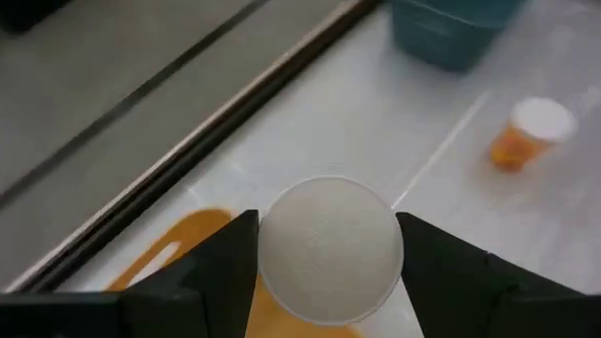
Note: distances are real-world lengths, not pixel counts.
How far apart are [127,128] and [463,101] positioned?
147.4cm

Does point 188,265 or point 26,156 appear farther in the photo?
point 26,156

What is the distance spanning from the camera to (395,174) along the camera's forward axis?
0.342 metres

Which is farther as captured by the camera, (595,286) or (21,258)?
(21,258)

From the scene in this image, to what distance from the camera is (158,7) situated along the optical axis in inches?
72.86

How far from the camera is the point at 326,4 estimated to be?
1713 millimetres

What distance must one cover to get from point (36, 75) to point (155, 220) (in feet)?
6.280

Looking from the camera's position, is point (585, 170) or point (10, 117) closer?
point (585, 170)

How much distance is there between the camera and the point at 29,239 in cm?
127.2

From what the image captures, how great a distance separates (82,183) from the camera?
1365 mm

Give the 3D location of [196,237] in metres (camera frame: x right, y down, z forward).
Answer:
(-0.086, 0.057, 0.271)

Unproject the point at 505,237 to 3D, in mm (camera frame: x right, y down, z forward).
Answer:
(190, 63, 304)

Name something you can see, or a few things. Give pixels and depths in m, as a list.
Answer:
- lone orange bottle [528,134]: 0.281 m

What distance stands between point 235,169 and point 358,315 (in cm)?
28.4

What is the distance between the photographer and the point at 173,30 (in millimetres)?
1746

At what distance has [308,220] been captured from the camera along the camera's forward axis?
10.7cm

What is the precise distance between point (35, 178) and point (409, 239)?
1764 mm

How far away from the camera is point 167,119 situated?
147.0 cm
